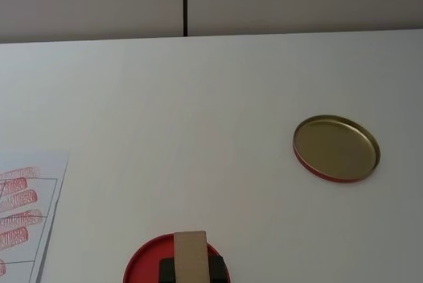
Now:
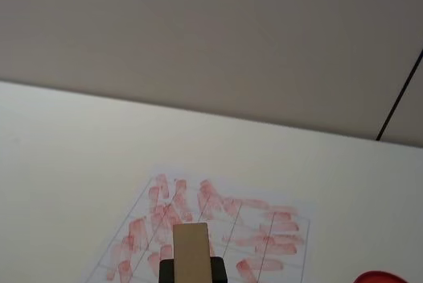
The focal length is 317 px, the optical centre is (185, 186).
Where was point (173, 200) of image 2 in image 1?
out of view
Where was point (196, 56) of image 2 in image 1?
out of view
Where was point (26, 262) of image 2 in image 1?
out of view
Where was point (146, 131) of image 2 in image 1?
out of view
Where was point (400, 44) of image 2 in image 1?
out of view
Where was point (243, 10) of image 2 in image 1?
out of view
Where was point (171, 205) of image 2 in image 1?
out of view
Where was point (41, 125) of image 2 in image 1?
out of view
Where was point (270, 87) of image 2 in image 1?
out of view
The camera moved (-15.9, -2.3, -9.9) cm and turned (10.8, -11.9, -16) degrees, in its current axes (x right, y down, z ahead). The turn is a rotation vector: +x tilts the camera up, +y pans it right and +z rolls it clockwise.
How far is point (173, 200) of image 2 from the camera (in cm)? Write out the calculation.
In image 1: out of view, so can't triangulate
Depth by eye ≈ 39.7 cm
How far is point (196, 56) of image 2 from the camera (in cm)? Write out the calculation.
In image 1: out of view, so can't triangulate
Depth by eye ≈ 45.1 cm
